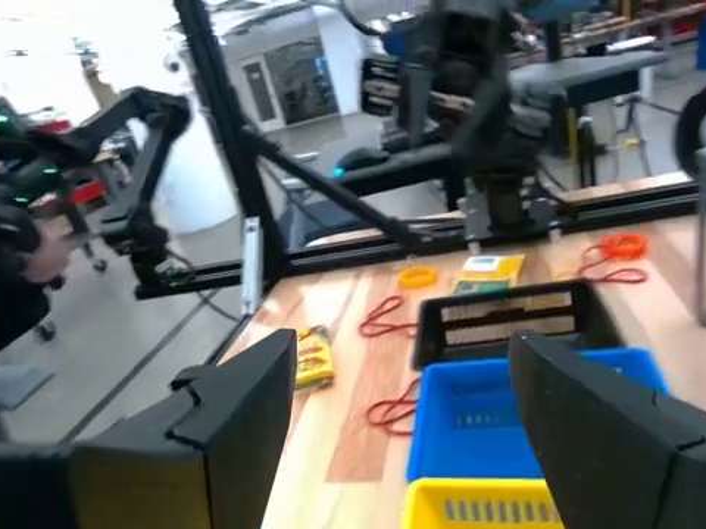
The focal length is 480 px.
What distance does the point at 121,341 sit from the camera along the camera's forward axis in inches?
110.54

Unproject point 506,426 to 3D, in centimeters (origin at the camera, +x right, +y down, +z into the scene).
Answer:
(11.6, 12.3, 35.8)

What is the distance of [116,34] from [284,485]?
164.77 inches

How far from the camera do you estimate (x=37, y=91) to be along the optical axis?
4203 mm

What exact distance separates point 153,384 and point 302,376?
2.036 m

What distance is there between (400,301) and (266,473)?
0.514 metres

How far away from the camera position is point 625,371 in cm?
32.3

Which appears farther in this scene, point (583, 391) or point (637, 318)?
point (637, 318)

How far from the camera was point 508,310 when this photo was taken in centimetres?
44.5

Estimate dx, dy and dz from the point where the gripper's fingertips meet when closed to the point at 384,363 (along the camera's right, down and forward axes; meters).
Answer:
(0.020, 0.081, 0.372)

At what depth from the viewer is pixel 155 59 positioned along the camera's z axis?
3685 mm

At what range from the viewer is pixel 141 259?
31.85 inches

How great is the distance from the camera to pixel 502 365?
34.4 centimetres

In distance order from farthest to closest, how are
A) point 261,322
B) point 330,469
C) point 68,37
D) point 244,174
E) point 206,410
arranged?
1. point 68,37
2. point 244,174
3. point 261,322
4. point 330,469
5. point 206,410

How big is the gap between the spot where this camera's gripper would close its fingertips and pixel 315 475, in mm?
300

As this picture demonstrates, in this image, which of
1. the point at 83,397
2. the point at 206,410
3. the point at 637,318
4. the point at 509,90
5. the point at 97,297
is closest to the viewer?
the point at 206,410

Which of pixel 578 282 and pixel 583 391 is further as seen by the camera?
pixel 578 282

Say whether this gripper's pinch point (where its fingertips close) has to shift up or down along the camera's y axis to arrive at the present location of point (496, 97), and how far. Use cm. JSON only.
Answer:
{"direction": "up", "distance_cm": 16.0}

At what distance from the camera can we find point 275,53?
437.0 centimetres

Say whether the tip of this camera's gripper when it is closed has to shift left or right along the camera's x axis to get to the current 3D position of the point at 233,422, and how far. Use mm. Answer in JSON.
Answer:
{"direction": "left", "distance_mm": 29}

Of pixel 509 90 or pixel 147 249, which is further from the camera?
pixel 147 249

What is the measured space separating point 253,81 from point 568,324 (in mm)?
4543

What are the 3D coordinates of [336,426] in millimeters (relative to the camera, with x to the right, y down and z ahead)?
(-15, 141, 414)

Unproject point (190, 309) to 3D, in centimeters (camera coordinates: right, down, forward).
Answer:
(-101.5, 28.0, 299.4)

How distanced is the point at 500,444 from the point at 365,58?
0.345 metres

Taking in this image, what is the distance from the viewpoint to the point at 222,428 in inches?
2.56

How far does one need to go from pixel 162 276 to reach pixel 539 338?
818 mm
